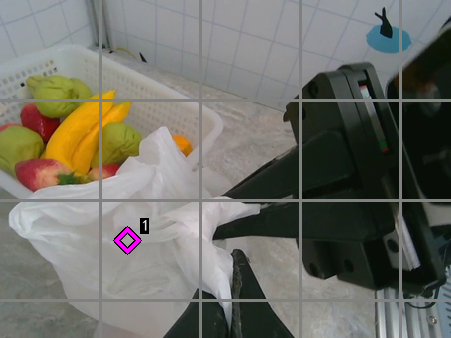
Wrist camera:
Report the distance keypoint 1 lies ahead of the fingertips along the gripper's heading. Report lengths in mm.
approximately 21 mm

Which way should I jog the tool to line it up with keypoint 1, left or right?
left

